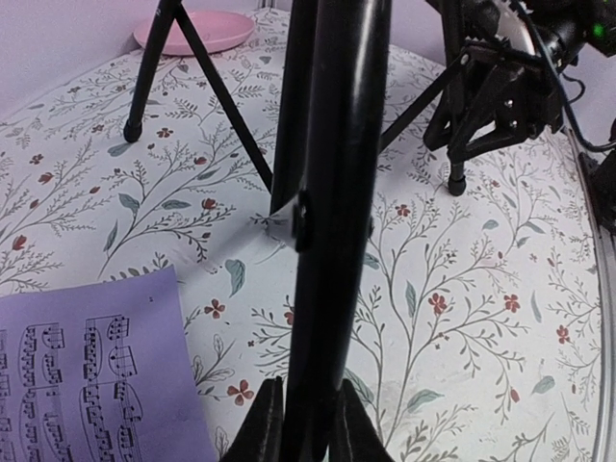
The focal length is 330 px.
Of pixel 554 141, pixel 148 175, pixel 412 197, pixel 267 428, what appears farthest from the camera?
pixel 554 141

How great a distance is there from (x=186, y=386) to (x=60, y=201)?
0.628 ft

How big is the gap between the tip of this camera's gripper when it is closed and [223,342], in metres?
0.103

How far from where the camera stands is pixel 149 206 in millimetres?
237

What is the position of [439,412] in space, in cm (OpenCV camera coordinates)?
(8.3, 11.4, 16.9)

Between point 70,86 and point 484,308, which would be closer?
point 484,308

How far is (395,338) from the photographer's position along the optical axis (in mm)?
199

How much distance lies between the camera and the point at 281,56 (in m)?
0.446

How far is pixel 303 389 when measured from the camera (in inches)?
2.68

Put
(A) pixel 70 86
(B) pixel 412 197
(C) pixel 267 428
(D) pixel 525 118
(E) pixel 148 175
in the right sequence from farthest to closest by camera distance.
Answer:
(A) pixel 70 86, (B) pixel 412 197, (E) pixel 148 175, (D) pixel 525 118, (C) pixel 267 428

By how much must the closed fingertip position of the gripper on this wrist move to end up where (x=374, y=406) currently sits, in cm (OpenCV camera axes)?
(4.0, 5.3, 7.5)

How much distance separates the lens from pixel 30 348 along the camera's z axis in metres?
0.149

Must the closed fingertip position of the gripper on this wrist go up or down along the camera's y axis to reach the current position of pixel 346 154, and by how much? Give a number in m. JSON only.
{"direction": "up", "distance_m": 0.063}

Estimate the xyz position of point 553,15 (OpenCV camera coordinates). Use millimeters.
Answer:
(215, -182, 186)

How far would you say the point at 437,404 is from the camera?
172 millimetres

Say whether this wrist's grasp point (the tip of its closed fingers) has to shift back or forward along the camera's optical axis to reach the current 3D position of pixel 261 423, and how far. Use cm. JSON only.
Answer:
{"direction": "back", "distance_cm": 2.8}

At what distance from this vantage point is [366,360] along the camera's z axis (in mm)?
187

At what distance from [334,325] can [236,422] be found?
0.134m

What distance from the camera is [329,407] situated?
0.070 metres

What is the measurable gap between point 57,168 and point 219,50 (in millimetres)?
293

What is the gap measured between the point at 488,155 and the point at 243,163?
0.297m

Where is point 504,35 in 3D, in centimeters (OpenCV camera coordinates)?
(15.1, -14.5, 18.7)

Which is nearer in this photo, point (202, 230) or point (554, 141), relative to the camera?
point (202, 230)

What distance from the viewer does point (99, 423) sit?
0.134 m

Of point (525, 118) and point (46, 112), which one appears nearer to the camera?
point (525, 118)

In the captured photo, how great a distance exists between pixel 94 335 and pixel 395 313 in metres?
0.196

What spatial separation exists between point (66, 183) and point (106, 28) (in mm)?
325
